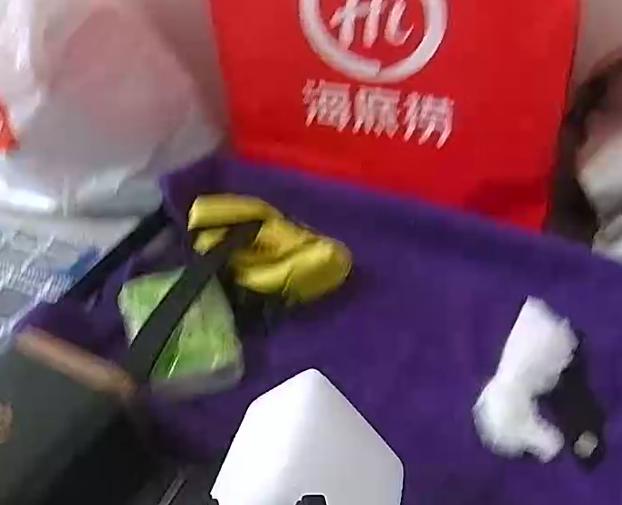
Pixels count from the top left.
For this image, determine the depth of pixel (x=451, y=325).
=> Approximately 31 cm.
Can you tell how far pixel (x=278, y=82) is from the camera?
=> Approximately 36 cm.
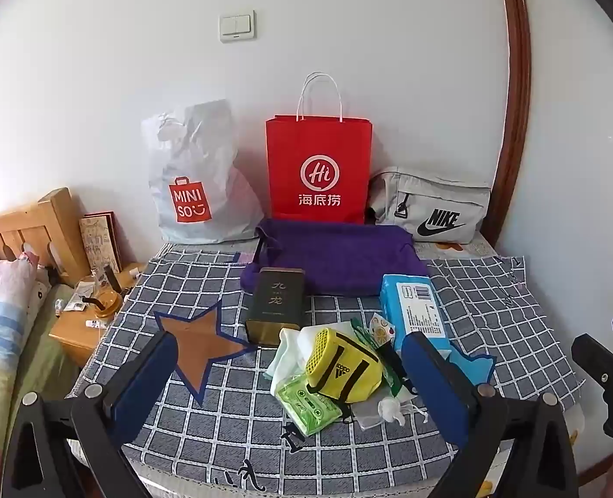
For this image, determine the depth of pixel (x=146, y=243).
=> Approximately 79 cm.
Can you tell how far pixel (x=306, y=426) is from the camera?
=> Approximately 26 cm.
